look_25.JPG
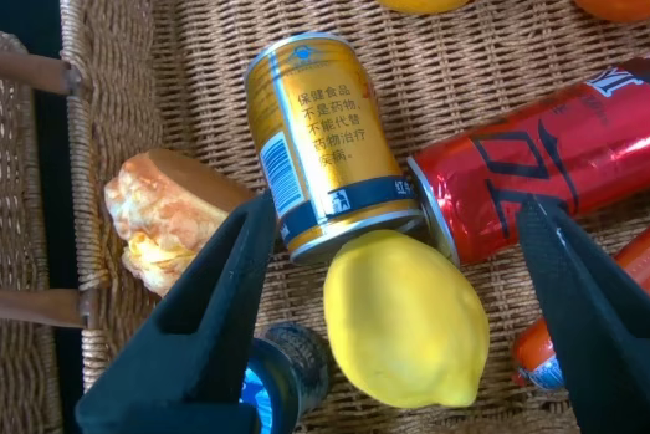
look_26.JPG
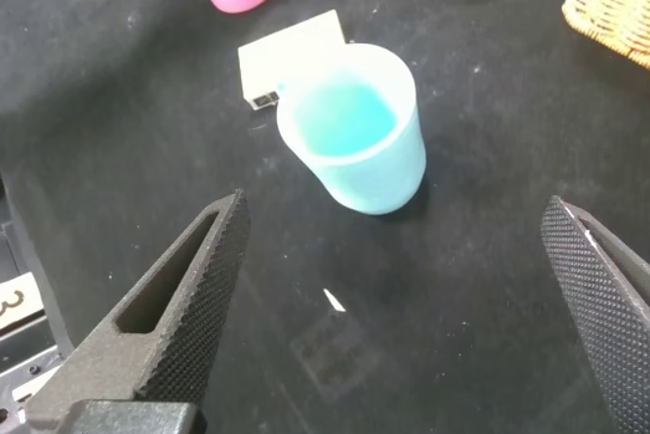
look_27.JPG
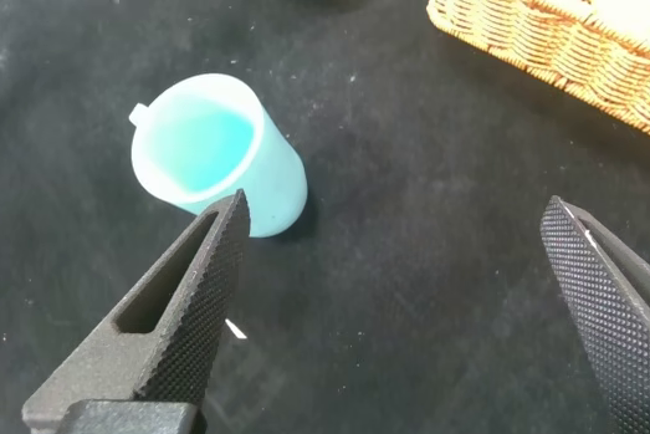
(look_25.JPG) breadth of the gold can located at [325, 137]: 6 centimetres
